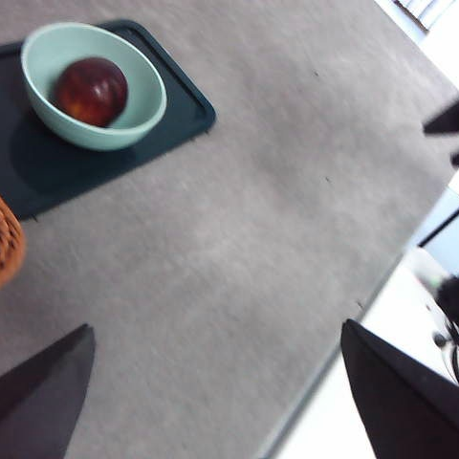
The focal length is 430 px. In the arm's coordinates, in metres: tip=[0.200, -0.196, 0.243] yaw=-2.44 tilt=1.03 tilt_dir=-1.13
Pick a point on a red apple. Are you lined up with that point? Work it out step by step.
Red apple: pixel (92, 85)
Where the gripper would land, going straight down: (93, 454)
Gap right in the picture ≈ -0.056 m
Gap up in the picture ≈ 0.268 m
Picture right, in the arm's axes = (cos(yaw), sin(yaw)) = (cos(-2.44), sin(-2.44)) = (-0.764, -0.645)
Picture up, in the arm's axes = (-sin(yaw), cos(yaw)) = (0.645, -0.764)
Move = gap right × picture right + gap up × picture up = -0.056 × (-0.764, -0.645) + 0.268 × (0.645, -0.764) = (0.216, -0.169) m
Target = tip + move = (0.200, -0.196) + (0.216, -0.169) = (0.416, -0.365) m
Distance to move = √(0.216² + (-0.169)²) = 0.274 m
Lined up (within 0.02 m)? 0.274 ≥ 0.02, so no
